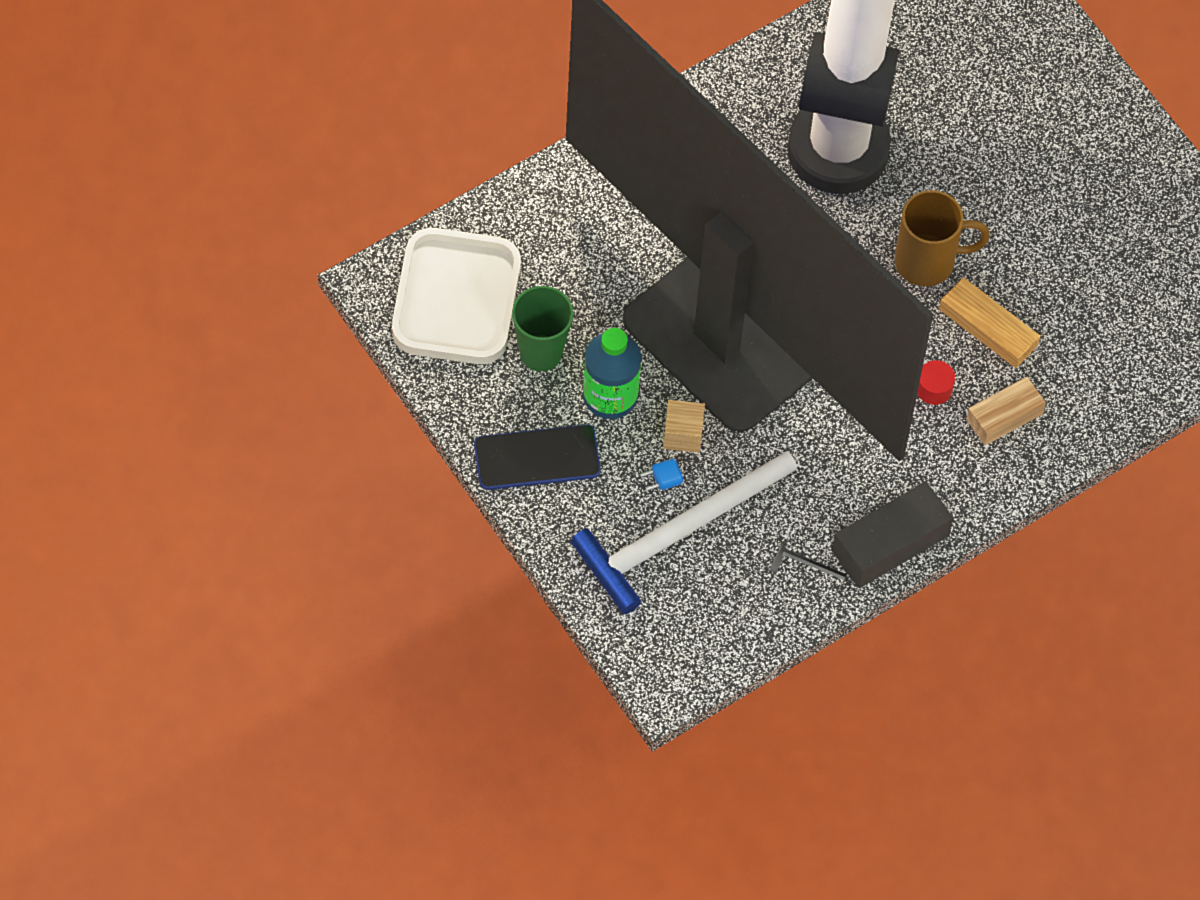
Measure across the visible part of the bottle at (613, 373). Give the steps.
Physical size ≈ 6.5 cm
Opposite edges: (584, 371), (639, 375)
Size in pixels = √((639 − 584)² + (375 − 371)²) = 55 px
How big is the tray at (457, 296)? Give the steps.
Physical size ≈ 13.9 cm
Opposite edges: (399, 286), (512, 306)
Size in pixels = √((512 − 399)² + (306 − 286)²) = 115 px
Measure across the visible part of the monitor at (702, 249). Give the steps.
Physical size ≈ 58.2 cm
Opposite edges: (566, 120), (906, 443)
Size in pixels = √((906 − 566)² + (443 − 120)²) = 469 px
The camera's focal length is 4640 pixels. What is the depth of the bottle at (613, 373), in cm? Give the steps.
Depth = focal length × physical size ÷ size in pixels = 4640 × 6.5 ÷ 55 = 548.4 cm
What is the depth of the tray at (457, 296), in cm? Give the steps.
Depth = focal length × physical size ÷ size in pixels = 4640 × 13.9 ÷ 115 = 560.8 cm
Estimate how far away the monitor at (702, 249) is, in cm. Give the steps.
Depth = focal length × physical size ÷ size in pixels = 4640 × 58.2 ÷ 469 = 575.8 cm
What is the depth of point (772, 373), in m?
5.566
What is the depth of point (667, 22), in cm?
672.3
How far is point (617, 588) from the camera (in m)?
5.417
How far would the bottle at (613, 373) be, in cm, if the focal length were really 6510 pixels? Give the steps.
Depth = focal length × physical size ÷ size in pixels = 6510 × 6.5 ÷ 55 = 769.4 cm
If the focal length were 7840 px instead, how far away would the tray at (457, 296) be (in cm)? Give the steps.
Depth = focal length × physical size ÷ size in pixels = 7840 × 13.9 ÷ 115 = 947.6 cm
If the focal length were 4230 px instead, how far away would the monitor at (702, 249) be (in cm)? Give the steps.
Depth = focal length × physical size ÷ size in pixels = 4230 × 58.2 ÷ 469 = 524.9 cm
